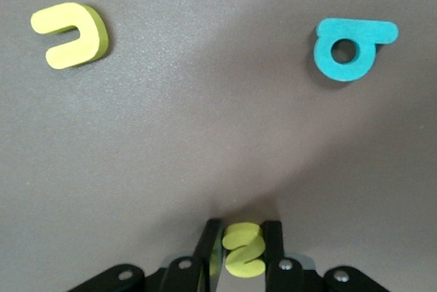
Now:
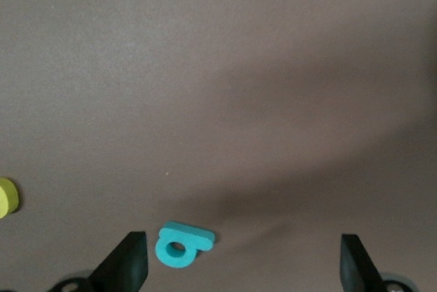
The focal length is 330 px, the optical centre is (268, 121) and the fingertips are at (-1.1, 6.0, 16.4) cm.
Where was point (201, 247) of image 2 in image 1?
[382, 38]
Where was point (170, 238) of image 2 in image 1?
[335, 35]
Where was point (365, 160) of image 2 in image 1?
out of view
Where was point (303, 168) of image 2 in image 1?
out of view
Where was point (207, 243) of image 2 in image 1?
[390, 29]
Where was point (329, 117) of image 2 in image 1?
out of view
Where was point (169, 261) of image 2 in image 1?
[337, 72]
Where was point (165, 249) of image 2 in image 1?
[330, 53]
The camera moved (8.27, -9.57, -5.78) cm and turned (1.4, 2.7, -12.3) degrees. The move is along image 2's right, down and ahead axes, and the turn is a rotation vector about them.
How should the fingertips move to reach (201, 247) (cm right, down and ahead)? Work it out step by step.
Match in image 1: (382, 38)
Lens distortion: small
With the camera's turn undone = (382, 38) rotated by (-1.4, -2.7, 12.3) degrees = (378, 72)
Parallax in x = 378 - 201 = 177 px
Pixels from centre = 378 - 268 = 110 px
Depth = (focal length * move right - pixels from centre * move ahead) / parallax = (330 * 8.27 - 110 * (-5.78)) / 177 = (2729.1 - (-635.8)) / 177 = 3364.9 / 177 = 19.0 cm
Right of the camera = (x - centre x) * depth / focal length = (201 - 268) * 19.0 / 330 = -3.9 cm
Down from the camera = (y - centre y) * depth / focal length = (247 - 121) * 19.0 / 330 = 7.3 cm
Offset = (right, down, depth) - fingertips = (-3.9, 7.3, 19.0) - (-1.1, 6.0, 16.4) = (-2.8, 1.3, 2.6) cm
If I closed now, would that point be between the fingertips? no
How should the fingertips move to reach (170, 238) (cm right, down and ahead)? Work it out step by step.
Match in image 1: (335, 35)
Lens distortion: small
With the camera's turn undone = (335, 35) rotated by (-1.4, -2.7, 12.3) degrees = (334, 59)
Parallax in y = 59 - 238 = -179 px
Pixels from centre = 59 - 121 = -62 px
Depth = (focal length * move down - pixels from centre * move ahead) / parallax = (330 * (-9.57) - (-62) * (-5.78)) / (-179) = (-3158.1 - 358.36) / (-179) = -3516.46 / (-179) = 19.6 cm
Right of the camera = (x - centre x) * depth / focal length = (170 - 268) * 19.6 / 330 = -5.8 cm
Down from the camera = (y - centre y) * depth / focal length = (238 - 121) * 19.6 / 330 = 6.9 cm
Offset = (right, down, depth) - fingertips = (-5.8, 6.9, 19.6) - (-1.1, 6.0, 16.4) = (-4.7, 0.9, 3.2) cm
If I closed now, would that point be between the fingertips? no
